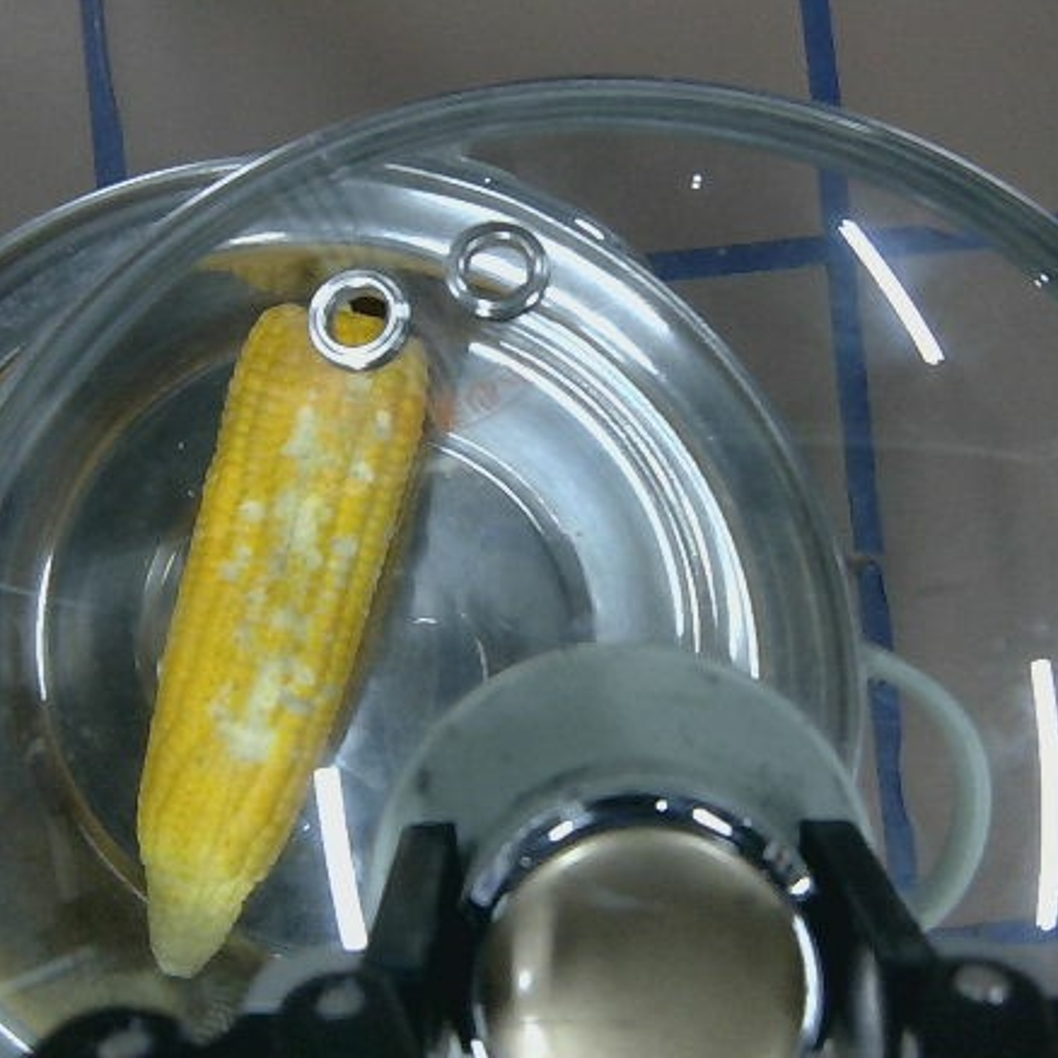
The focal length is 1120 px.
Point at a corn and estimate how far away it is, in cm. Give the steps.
Pixel: (315, 443)
Opposite edges: (171, 624), (352, 670)
Span in the image = √((352 − 171)² + (670 − 624)²) = 187 px
Physical span ≈ 4.3 cm
Distance from the camera = focal length × physical span / span in the image = 1120 × 4.3 / 187 = 25.8 cm
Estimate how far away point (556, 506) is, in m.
0.311
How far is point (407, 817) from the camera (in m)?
0.149
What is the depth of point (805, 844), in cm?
14.8
